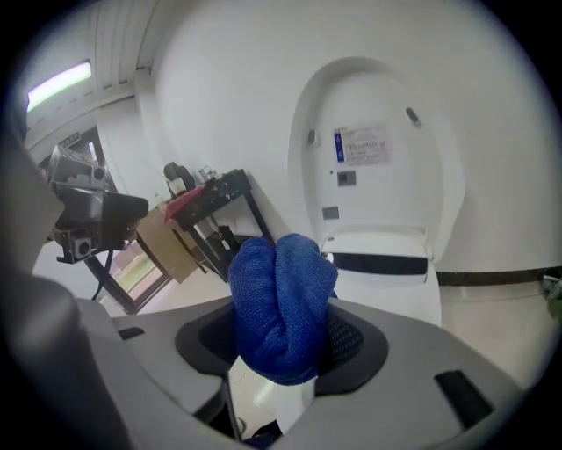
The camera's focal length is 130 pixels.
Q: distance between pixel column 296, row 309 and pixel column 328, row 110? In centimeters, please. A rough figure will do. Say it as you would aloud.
forty-one centimetres

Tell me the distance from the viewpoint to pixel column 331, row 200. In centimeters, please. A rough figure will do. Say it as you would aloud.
thirty-seven centimetres

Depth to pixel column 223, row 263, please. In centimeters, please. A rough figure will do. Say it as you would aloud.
ninety-two centimetres

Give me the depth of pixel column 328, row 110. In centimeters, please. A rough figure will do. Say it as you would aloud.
twenty-seven centimetres

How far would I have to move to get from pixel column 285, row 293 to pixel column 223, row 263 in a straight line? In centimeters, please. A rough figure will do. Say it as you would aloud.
ninety-nine centimetres

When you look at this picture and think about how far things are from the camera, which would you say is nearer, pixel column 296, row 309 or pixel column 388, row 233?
pixel column 296, row 309

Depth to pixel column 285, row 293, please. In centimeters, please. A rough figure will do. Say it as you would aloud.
eight centimetres

